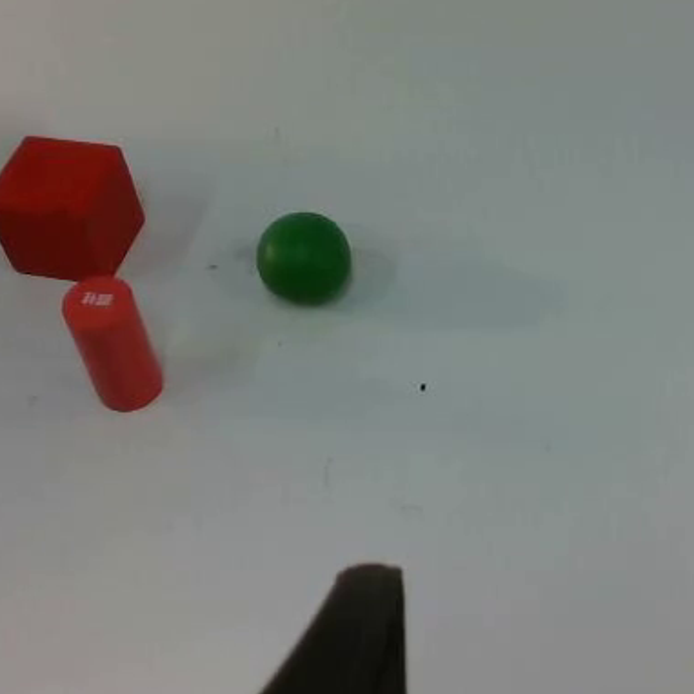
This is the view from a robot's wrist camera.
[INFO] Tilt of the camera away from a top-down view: 41°
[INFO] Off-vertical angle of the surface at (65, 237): 3°
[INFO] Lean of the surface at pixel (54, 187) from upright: 88°
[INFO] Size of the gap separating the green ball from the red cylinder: 2.4 in
